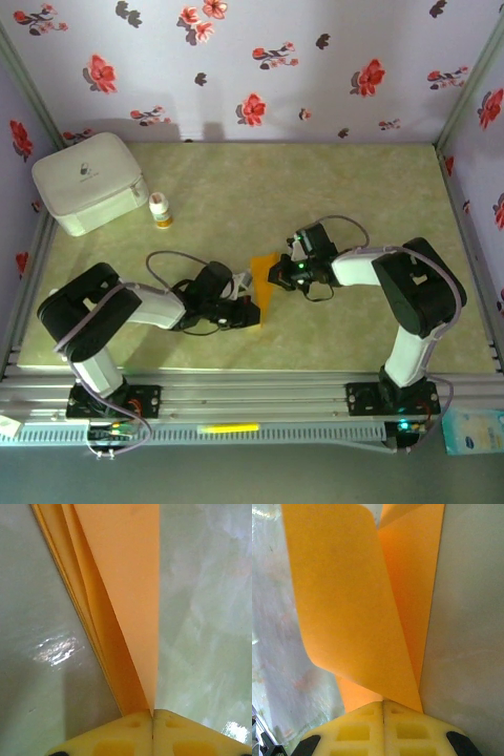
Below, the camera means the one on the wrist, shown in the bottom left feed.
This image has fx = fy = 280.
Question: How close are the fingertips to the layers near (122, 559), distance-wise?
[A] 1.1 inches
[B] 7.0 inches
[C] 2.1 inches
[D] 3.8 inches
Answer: C

